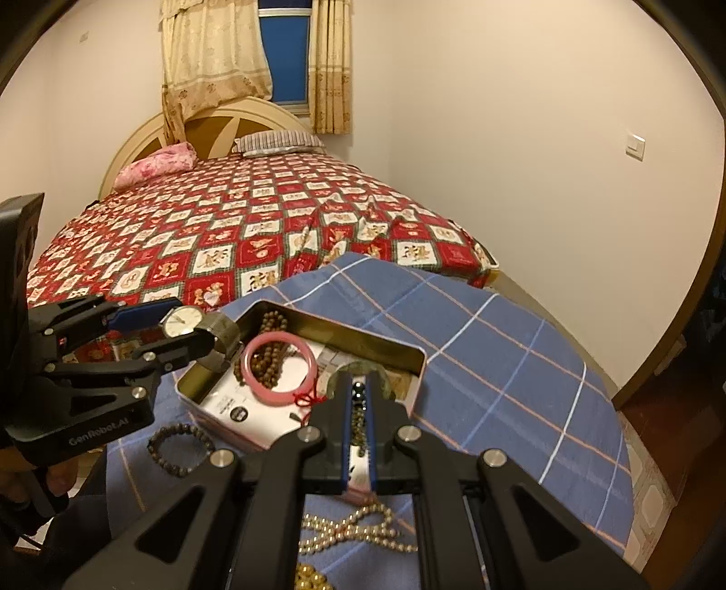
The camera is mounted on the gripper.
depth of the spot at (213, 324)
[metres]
0.15
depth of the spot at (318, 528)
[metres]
0.16
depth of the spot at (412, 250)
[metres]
0.52
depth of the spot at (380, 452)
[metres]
0.07
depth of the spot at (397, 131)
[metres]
1.97
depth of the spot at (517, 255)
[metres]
1.29
